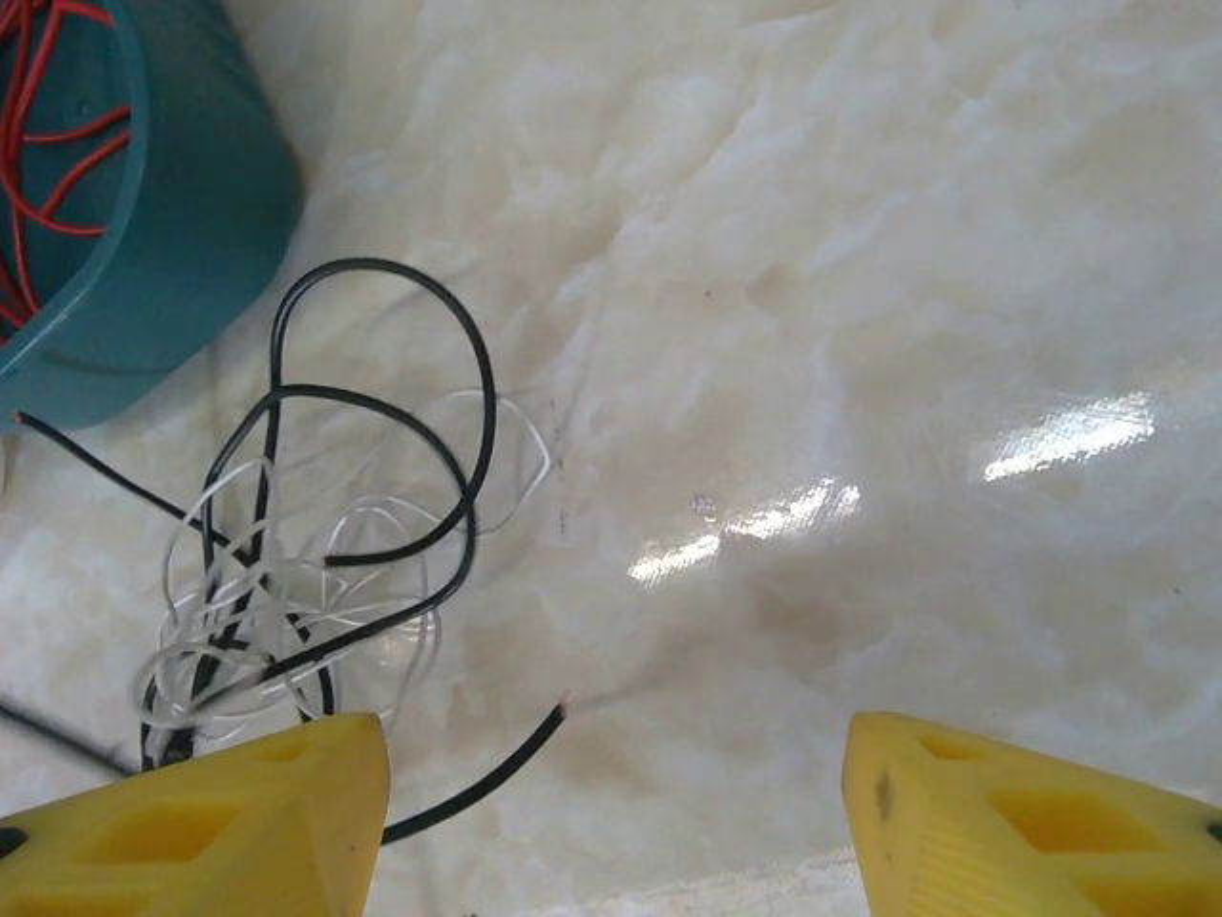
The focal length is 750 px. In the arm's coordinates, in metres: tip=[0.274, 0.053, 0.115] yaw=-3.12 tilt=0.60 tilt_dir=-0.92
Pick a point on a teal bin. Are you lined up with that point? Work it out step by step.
Teal bin: pixel (197, 205)
Going straight down, the gripper lands at: (765, 614)
Offset right in the image: about -0.138 m
Offset up in the image: about 0.106 m
Image right, in the arm's axes = (cos(yaw), sin(yaw)) = (cos(-3.12), sin(-3.12)) = (-1.000, -0.022)
Image up, in the arm's axes = (-sin(yaw), cos(yaw)) = (0.022, -1.000)
Move = offset right * image right + offset up * image up = -0.138 * (-1.000, -0.022) + 0.106 * (0.022, -1.000) = (0.140, -0.103) m
New position = tip + move = (0.274, 0.053) + (0.140, -0.103) = (0.414, -0.050) m
Length of the move = sqrt(0.140^2 + (-0.103)^2) = 0.174 m
Lined up (within 0.02 m)? 0.174 >= 0.02, so no
